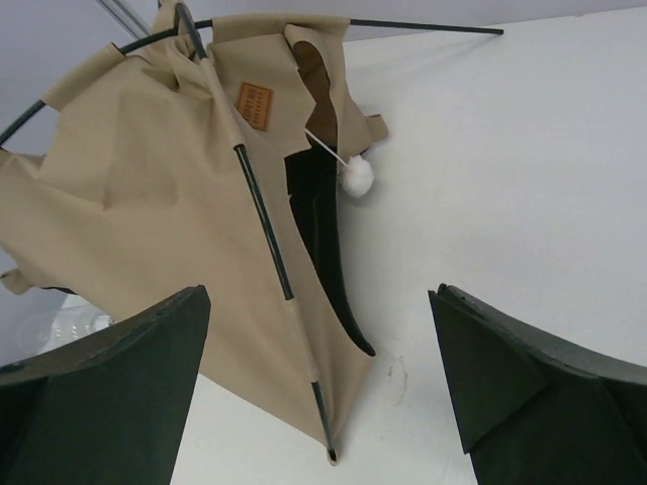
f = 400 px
Tell me how far into the scene the white pom-pom sits, measured from the camera. Use a full sentence.
From the viewpoint of this photo, the white pom-pom is 17.6 inches away.

Is the spot at 437,349 nearer the camera than the pole at 261,216, or is it the reverse? Use a full sentence.
When the spot at 437,349 and the pole at 261,216 are compared by distance to the camera, the closer is the pole at 261,216.

Find a tent and give the pixel.
132,202

